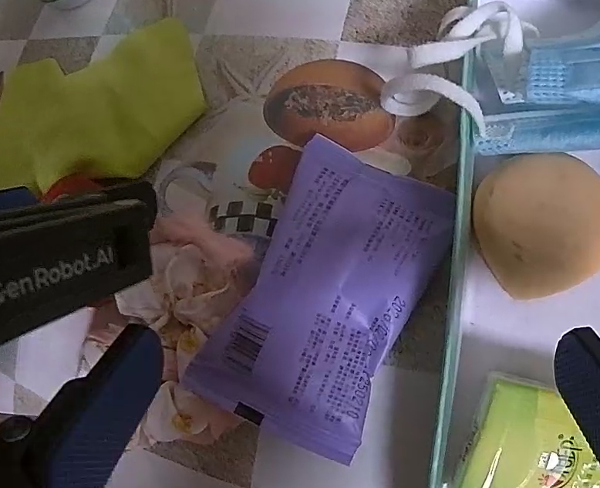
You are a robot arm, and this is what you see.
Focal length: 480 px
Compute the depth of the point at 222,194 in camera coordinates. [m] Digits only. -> 0.188
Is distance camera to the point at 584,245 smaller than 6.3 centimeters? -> no
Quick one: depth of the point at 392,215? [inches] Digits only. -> 6.1
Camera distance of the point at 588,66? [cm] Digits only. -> 11.2
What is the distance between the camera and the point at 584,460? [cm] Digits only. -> 11.5
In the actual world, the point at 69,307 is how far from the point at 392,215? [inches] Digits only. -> 4.1
